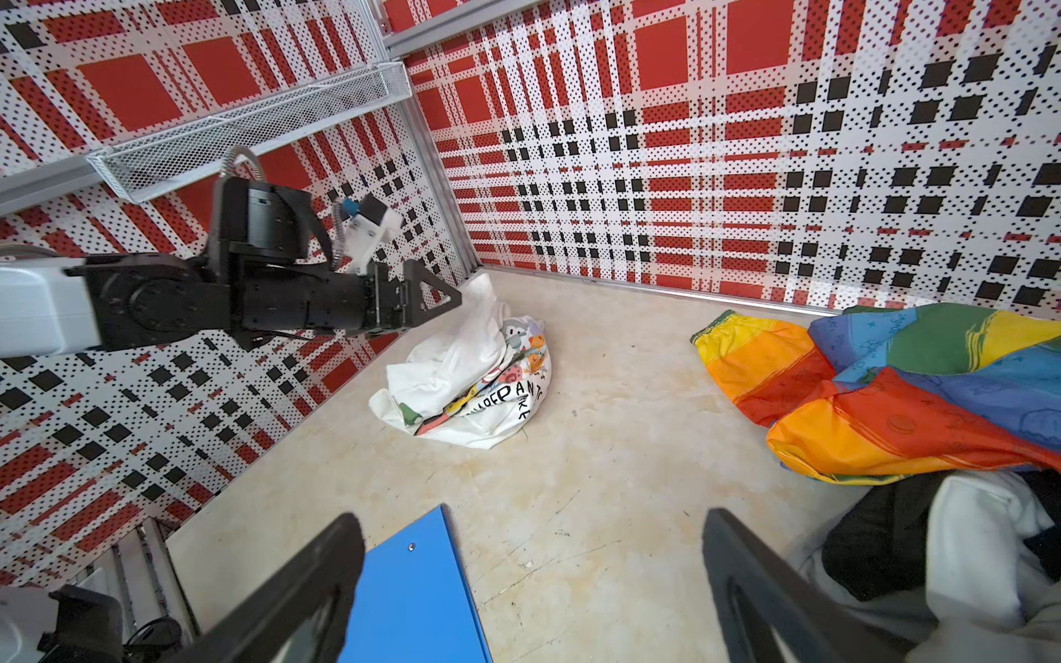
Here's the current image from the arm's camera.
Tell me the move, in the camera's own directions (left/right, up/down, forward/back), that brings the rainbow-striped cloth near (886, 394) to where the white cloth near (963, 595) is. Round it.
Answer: Right 1 inch; down 5 inches; back 1 inch
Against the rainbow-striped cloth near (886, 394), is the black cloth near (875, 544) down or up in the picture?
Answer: Down
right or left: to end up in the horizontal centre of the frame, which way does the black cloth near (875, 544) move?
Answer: Left
